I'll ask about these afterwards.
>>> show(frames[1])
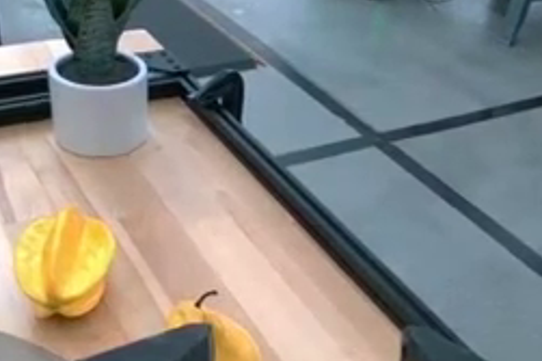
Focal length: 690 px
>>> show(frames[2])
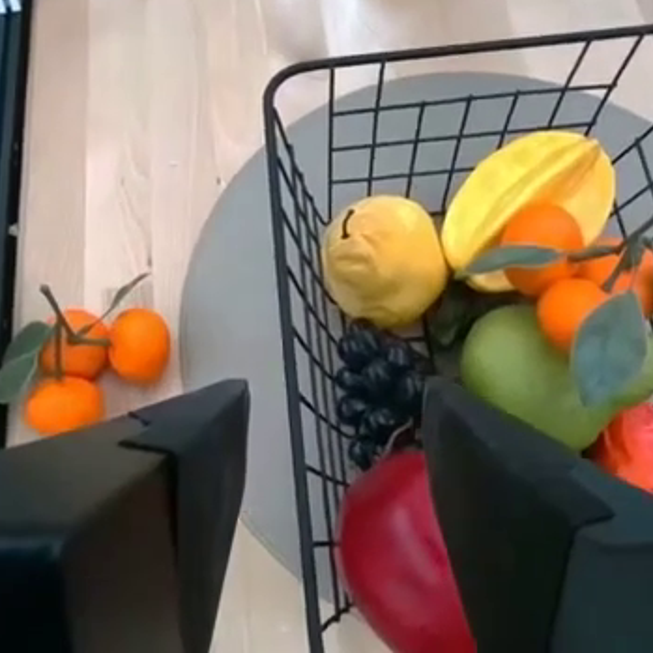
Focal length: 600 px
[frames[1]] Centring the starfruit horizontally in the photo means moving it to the right.
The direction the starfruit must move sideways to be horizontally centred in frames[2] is left.
